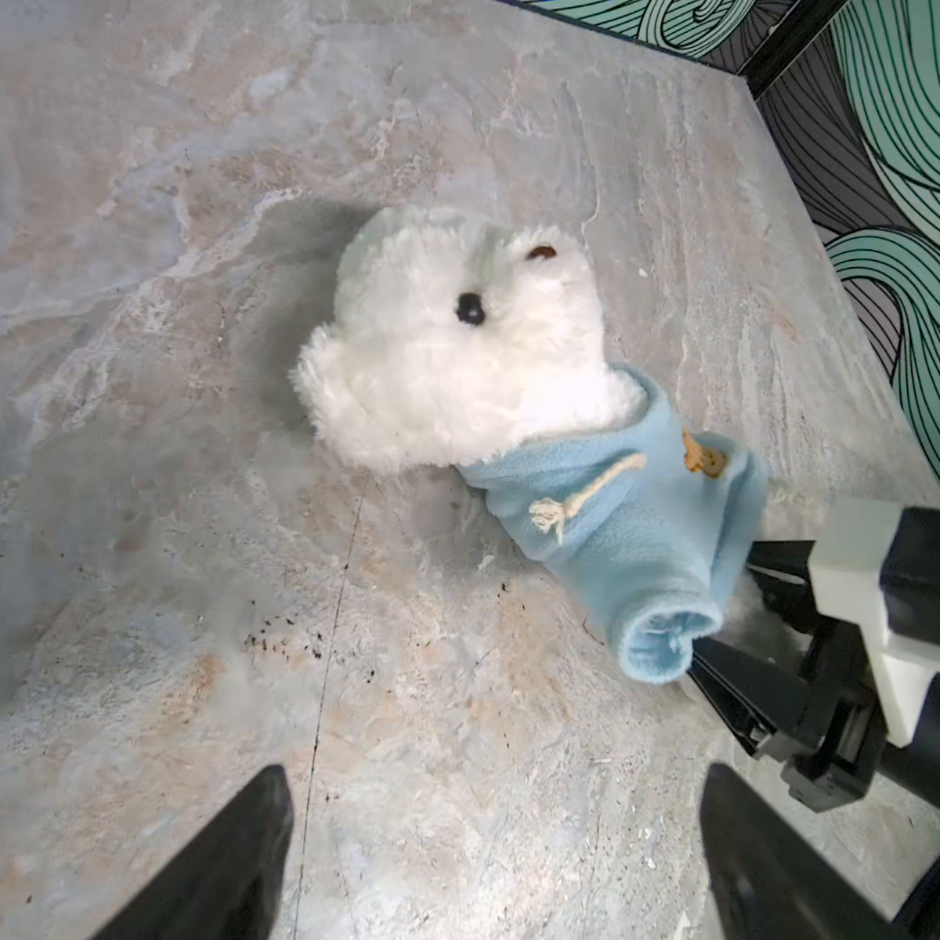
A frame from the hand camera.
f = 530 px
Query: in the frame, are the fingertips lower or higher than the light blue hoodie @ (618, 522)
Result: The fingertips are lower in the frame.
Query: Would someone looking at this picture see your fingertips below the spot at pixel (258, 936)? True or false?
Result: False.
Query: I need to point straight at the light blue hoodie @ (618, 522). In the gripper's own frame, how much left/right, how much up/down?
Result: You'd move 55 mm to the right and 27 mm down.
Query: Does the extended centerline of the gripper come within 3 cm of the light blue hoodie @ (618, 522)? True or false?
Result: False.
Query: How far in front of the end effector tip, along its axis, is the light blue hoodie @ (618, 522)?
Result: 133 mm in the pointing direction.
